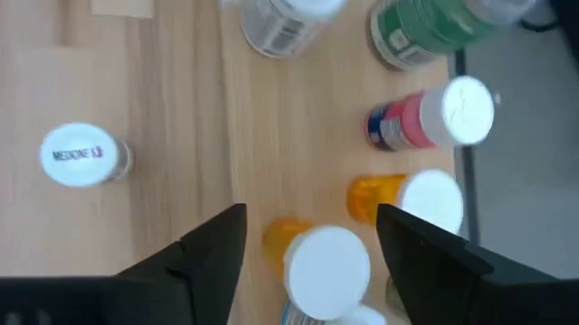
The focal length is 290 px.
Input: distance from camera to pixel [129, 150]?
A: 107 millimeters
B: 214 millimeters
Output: B
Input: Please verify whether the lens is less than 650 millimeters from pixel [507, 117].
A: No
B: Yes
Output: A
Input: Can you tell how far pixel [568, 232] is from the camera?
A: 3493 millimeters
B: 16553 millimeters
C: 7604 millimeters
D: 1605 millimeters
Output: D
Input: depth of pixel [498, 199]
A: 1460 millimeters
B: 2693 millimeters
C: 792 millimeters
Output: A
